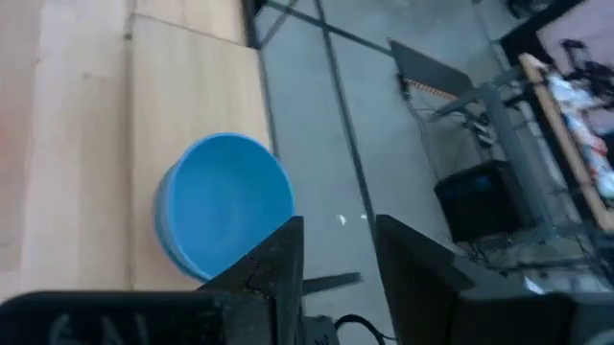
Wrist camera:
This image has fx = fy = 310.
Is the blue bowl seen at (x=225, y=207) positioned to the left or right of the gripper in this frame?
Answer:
From what I can see, left.
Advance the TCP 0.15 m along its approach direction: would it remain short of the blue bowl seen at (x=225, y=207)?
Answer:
Yes
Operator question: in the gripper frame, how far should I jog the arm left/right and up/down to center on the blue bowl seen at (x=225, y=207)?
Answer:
Move 0.110 m to the left and 0.112 m down.
